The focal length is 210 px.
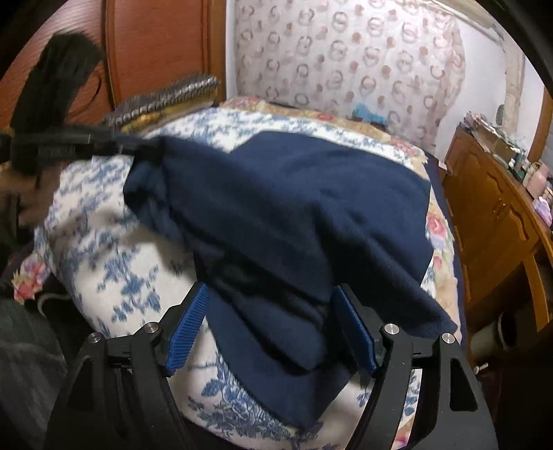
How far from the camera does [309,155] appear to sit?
0.269m

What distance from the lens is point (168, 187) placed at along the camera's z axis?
0.150 m

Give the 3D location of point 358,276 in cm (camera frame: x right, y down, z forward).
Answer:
(5.0, 2.7, 11.2)

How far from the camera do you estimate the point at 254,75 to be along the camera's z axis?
193.1cm

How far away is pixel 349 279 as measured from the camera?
4.41 inches

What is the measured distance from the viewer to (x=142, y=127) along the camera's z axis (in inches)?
14.78

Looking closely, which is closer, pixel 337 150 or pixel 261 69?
pixel 337 150

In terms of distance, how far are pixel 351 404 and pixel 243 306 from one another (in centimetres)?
10.2

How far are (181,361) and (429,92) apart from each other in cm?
230.4

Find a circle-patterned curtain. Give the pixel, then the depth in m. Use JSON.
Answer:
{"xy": [346, 59], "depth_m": 1.446}

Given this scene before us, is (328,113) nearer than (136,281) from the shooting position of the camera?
No

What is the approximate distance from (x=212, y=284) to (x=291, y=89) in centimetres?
234.1

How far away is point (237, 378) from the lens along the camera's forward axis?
0.111 m

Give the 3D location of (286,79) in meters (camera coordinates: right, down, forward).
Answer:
(0.161, -1.580, 1.839)

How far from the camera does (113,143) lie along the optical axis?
127 millimetres

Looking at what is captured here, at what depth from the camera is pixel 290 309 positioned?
0.385ft

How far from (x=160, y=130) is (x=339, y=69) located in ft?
6.473

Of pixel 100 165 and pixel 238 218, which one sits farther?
pixel 100 165
